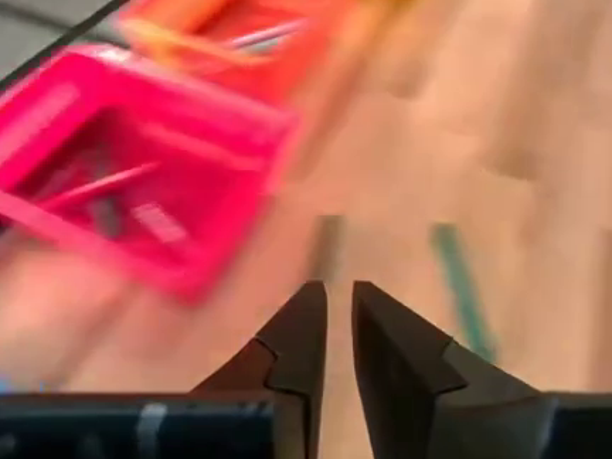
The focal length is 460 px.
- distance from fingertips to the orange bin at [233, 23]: 339 mm
